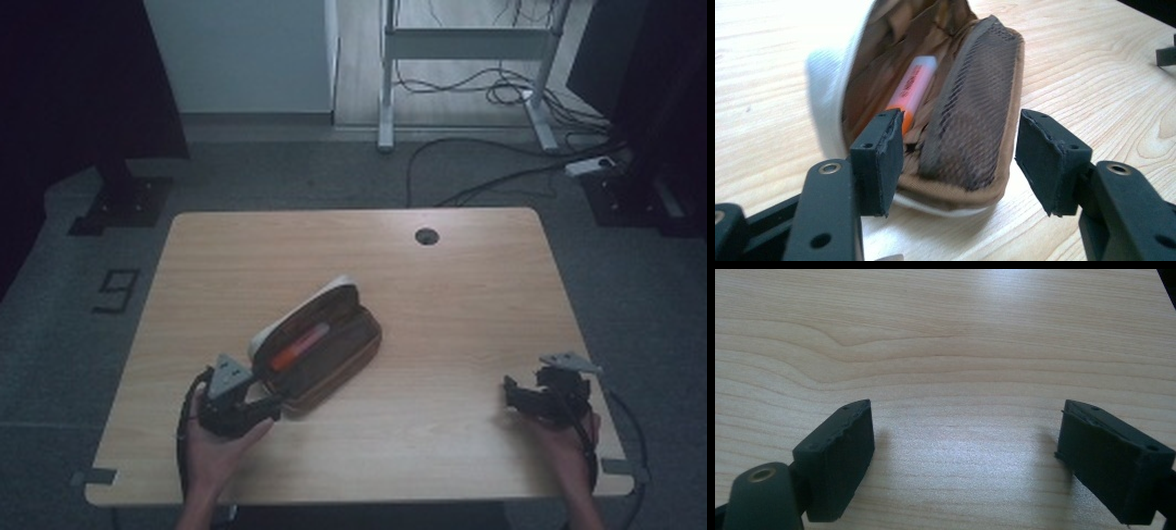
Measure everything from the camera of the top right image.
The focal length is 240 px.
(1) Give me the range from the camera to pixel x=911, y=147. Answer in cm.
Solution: 15.1 centimetres
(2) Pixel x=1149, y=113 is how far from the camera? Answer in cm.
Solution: 25.8 centimetres
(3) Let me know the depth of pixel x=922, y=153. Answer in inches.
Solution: 5.4 inches
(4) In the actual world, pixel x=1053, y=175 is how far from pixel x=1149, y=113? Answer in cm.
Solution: 26.0 centimetres
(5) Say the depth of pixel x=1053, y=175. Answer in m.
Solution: 0.081 metres
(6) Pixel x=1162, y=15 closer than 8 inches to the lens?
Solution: Nope
